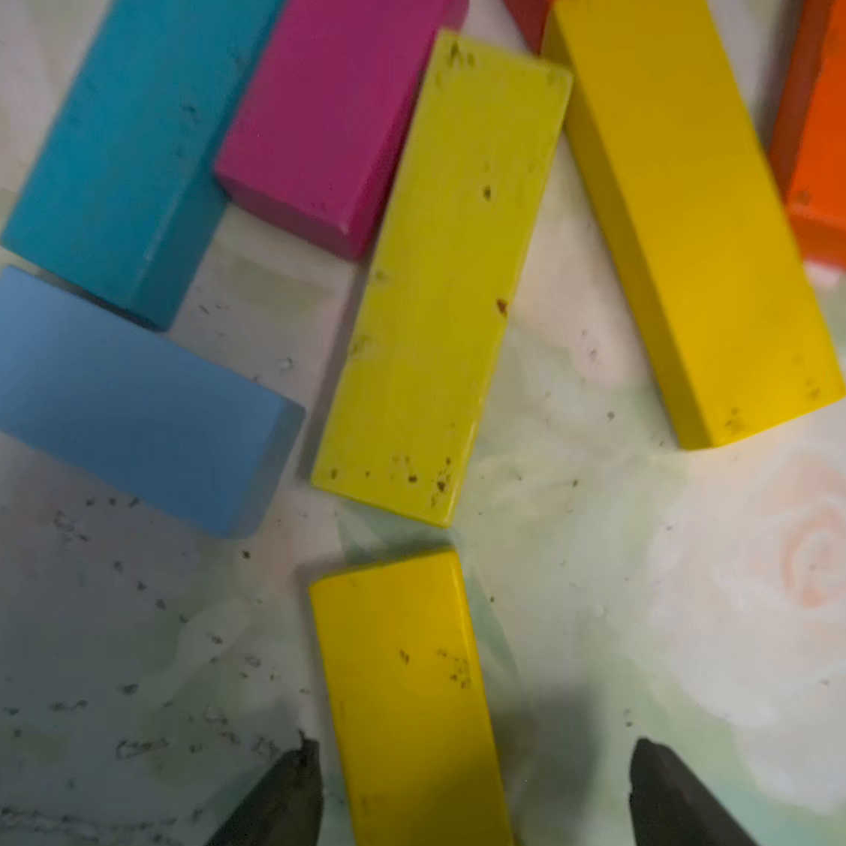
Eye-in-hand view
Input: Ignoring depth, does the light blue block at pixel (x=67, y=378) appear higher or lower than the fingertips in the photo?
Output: higher
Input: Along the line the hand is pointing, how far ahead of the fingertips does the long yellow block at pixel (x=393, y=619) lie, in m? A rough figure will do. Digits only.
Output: 0.01
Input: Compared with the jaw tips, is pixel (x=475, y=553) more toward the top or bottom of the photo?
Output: top
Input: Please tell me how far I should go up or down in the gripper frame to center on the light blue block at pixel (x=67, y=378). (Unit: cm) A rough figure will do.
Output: up: 6
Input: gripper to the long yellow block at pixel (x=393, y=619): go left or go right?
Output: left
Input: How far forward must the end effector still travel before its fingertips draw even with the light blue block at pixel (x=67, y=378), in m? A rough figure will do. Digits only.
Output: 0.03
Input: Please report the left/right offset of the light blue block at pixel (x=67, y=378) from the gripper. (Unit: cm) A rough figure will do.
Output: left: 8
